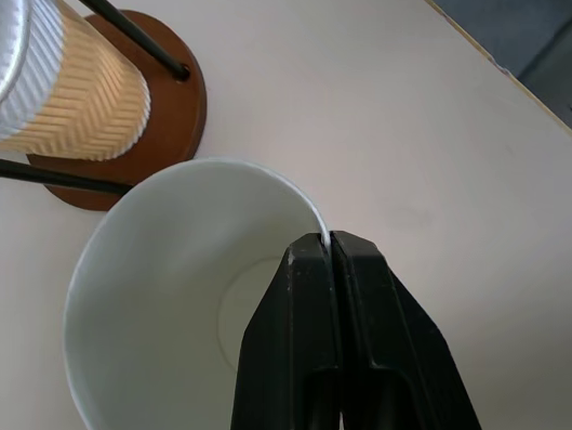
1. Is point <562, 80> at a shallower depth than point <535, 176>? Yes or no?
No.
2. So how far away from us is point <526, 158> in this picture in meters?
0.186 m.
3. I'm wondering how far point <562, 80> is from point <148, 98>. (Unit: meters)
0.289 m.
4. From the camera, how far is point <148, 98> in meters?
0.211 m.
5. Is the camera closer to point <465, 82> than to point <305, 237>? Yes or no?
No.
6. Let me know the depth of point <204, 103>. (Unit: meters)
0.214 m.
